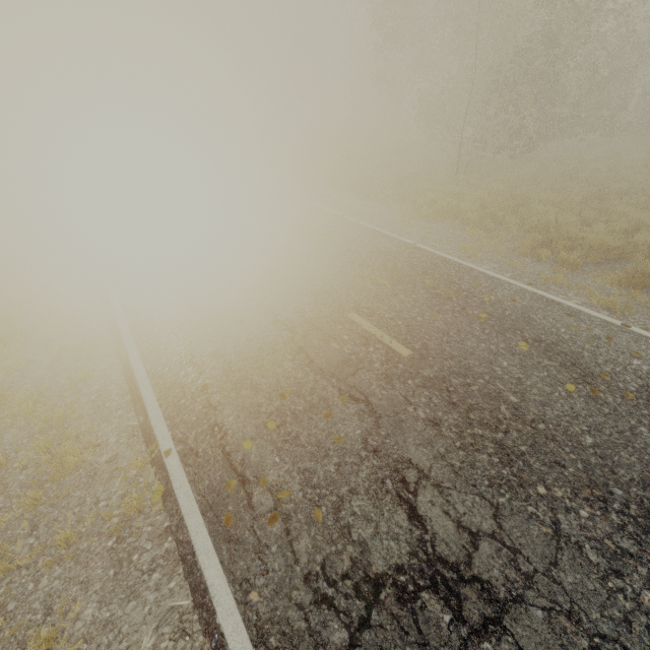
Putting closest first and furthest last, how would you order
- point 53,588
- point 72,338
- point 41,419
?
point 53,588 < point 41,419 < point 72,338

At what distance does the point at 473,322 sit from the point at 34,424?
728cm

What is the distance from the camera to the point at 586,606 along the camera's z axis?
8.90 feet

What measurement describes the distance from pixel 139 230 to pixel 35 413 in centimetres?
747

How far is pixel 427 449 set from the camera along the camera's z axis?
3.92m

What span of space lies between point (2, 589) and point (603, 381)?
757 centimetres

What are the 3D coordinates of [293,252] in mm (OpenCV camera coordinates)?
(-849, -1927, 8625)

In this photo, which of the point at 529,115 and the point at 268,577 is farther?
the point at 529,115

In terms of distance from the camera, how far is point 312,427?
429 cm

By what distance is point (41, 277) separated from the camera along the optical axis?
28.9 ft

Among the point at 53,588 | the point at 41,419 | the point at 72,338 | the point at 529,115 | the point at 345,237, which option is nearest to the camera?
the point at 53,588

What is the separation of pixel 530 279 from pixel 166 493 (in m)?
8.11

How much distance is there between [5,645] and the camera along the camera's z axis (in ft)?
9.55

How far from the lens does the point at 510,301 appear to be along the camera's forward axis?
6.44 metres

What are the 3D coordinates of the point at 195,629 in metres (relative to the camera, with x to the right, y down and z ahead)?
(-1.15, 2.71, 2.89)

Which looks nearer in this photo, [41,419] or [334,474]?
[334,474]

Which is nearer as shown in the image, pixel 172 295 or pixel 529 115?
pixel 172 295

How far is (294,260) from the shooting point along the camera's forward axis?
8.22m

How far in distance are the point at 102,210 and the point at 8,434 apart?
11013 millimetres

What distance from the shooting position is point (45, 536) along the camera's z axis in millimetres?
3615

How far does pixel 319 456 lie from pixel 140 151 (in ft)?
93.8

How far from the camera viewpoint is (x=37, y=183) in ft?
61.0

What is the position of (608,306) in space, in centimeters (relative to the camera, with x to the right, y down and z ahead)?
(568, -38, 650)
